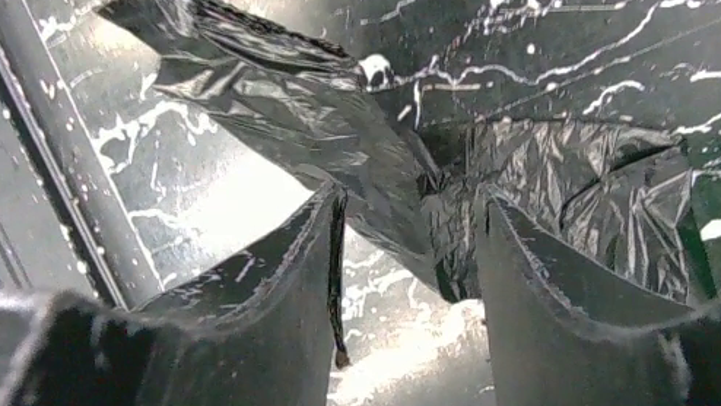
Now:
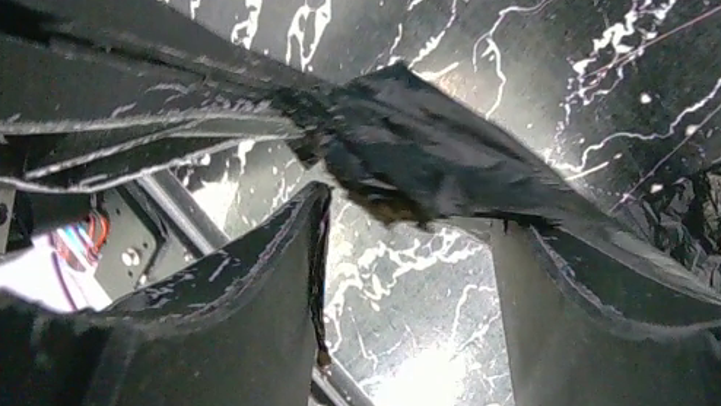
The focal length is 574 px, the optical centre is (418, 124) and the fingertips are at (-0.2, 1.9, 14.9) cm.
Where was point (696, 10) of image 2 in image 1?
[595, 2]
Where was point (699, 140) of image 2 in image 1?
[552, 97]
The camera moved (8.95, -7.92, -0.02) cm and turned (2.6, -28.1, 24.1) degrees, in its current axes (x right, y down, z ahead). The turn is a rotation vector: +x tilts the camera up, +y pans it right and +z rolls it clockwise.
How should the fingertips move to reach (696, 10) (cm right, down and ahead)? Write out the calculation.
In image 1: (595, 2)
Lens distortion: small
With the camera's turn undone = (595, 2) rotated by (-2.6, 28.1, -24.1) degrees = (886, -154)
Disparity in x = 886 - 696 = 190 px
Pixels from centre = 886 - 418 = 468 px
Depth = (focal length · move right - pixels from centre · move ahead) / disparity = (574 · 8.95 - 468 · (-0.02)) / 190 = (5137.3 - (-9.36)) / 190 = 5146.66 / 190 = 27.1 cm
Right of the camera ≈ 13.3 cm
Down from the camera ≈ -5.4 cm
Offset = (right, down, depth) - fingertips = (13.3, -5.4, 27.1) - (-0.2, 1.9, 14.9) = (13.5, -7.3, 12.2) cm
Between the fingers? no
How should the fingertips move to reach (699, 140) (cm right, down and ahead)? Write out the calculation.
In image 1: (552, 97)
Lens distortion: small
With the camera's turn undone = (552, 97) rotated by (-2.6, 28.1, -24.1) degrees = (882, -18)
Disparity in x = 882 - 699 = 183 px
Pixels from centre = 882 - 418 = 464 px
Depth = (focal length · move right - pixels from centre · move ahead) / disparity = (574 · 8.95 - 464 · (-0.02)) / 183 = (5137.3 - (-9.28)) / 183 = 5146.58 / 183 = 28.1 cm
Right of the camera = (x - centre x) · depth / focal length = (699 - 418) · 28.1 / 574 = 13.8 cm
Down from the camera = (y - centre y) · depth / focal length = (140 - 124) · 28.1 / 574 = 0.8 cm
Offset = (right, down, depth) - fingertips = (13.8, 0.8, 28.1) - (-0.2, 1.9, 14.9) = (14.0, -1.1, 13.2) cm
Between the fingers? no
